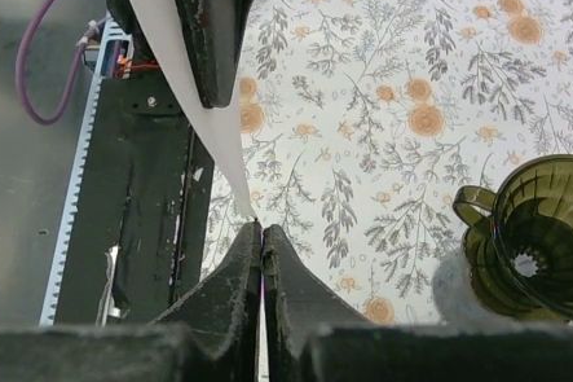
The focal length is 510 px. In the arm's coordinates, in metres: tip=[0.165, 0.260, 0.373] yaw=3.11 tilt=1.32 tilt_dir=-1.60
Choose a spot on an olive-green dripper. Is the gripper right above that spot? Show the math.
Olive-green dripper: at (571, 242)
Where the gripper would land: (274, 357)
Offset right in the image ~ 0.209 m
Offset up in the image ~ 0.056 m
Image right, in the arm's axes = (cos(yaw), sin(yaw)) = (cos(3.11), sin(3.11)) = (-1.000, 0.032)
Image up, in the arm's axes = (-sin(yaw), cos(yaw)) = (-0.032, -1.000)
Move = offset right * image right + offset up * image up = 0.209 * (-1.000, 0.032) + 0.056 * (-0.032, -1.000) = (-0.211, -0.049) m
New position = tip + move = (0.165, 0.260) + (-0.211, -0.049) = (-0.046, 0.211) m
Length of the move = sqrt((-0.211)**2 + (-0.049)**2) = 0.217 m
Lined up (within 0.02 m)? 0.217 >= 0.02, so no
